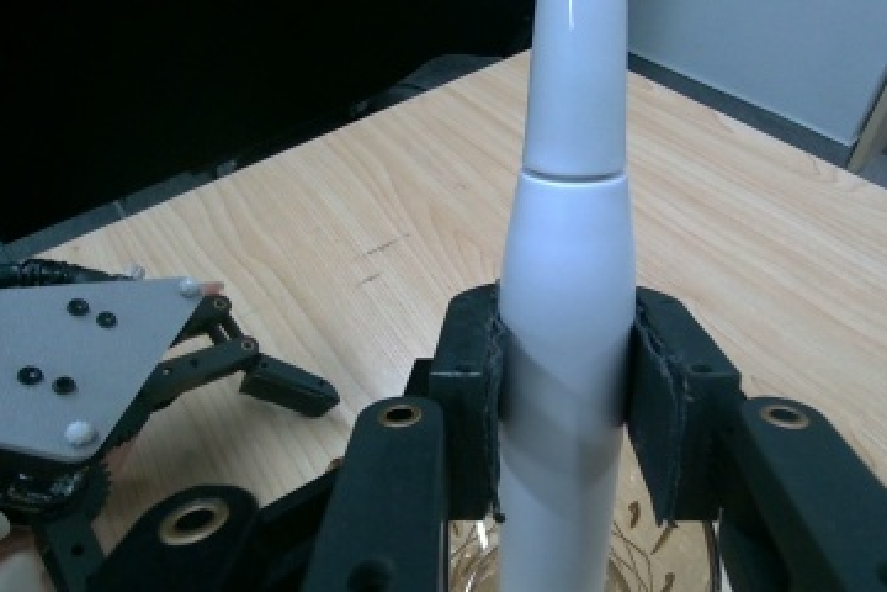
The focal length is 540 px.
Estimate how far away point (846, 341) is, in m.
0.27
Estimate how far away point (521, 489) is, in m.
0.10
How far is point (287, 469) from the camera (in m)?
0.25
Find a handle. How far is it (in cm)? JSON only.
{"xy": [567, 247], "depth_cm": 8.3}
